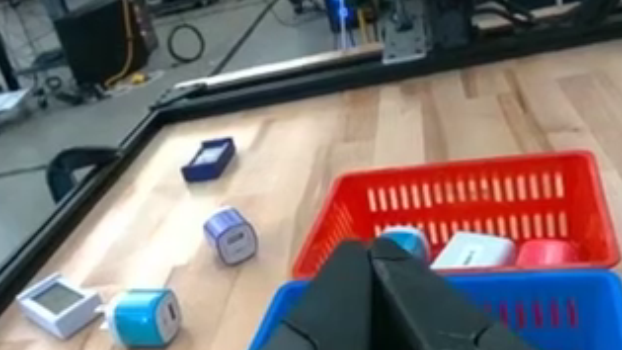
Estimate the true distance between the point at x=91, y=248 and the point at x=445, y=171. Use centimetres. Just the number.
30.8
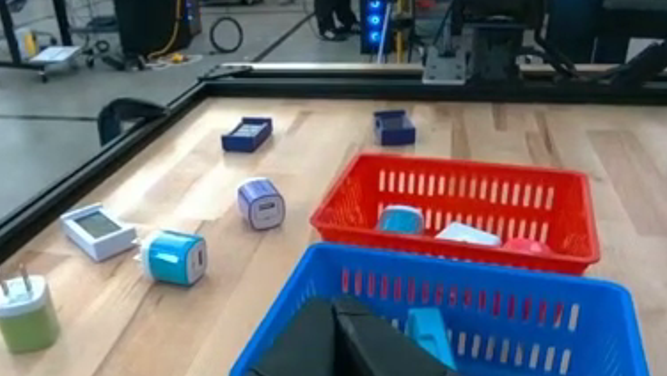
Estimate the true distance between the point at x=229, y=142 and the point at x=533, y=133. Use centimetres. Just the number.
30.6
